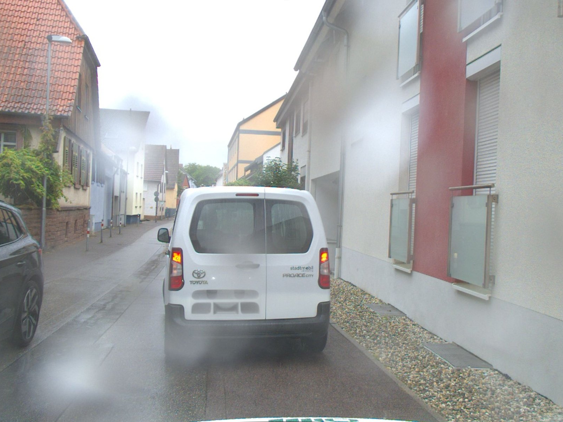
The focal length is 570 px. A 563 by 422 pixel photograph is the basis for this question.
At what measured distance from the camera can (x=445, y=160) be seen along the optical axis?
7.51m

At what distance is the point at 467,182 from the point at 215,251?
10.6ft

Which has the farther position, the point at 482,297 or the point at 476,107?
the point at 476,107

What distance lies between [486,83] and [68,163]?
18.0 m

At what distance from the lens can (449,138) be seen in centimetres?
738

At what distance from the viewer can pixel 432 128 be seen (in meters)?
8.03

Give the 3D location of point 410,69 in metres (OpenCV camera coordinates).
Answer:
(2.12, -2.22, 9.32)

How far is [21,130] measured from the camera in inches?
732

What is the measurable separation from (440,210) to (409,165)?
196cm

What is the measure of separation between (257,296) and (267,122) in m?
49.5

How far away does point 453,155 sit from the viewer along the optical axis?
23.8ft

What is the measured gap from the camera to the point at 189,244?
5670 millimetres

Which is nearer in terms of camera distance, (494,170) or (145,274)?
(145,274)

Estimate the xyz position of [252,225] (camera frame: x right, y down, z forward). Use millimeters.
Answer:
(-289, 144, 5769)

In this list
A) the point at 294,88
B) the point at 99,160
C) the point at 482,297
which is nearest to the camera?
the point at 482,297

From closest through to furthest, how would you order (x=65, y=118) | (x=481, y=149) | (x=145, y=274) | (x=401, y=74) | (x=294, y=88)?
(x=145, y=274), (x=481, y=149), (x=401, y=74), (x=65, y=118), (x=294, y=88)

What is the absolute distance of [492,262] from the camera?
19.4 ft

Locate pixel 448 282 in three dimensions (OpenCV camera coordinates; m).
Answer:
(2.14, 0.88, 7.28)

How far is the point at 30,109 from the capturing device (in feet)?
61.1

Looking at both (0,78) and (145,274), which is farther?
(0,78)

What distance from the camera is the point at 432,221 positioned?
26.0 ft

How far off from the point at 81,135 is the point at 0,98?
425 centimetres

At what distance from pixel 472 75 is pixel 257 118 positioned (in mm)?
48239
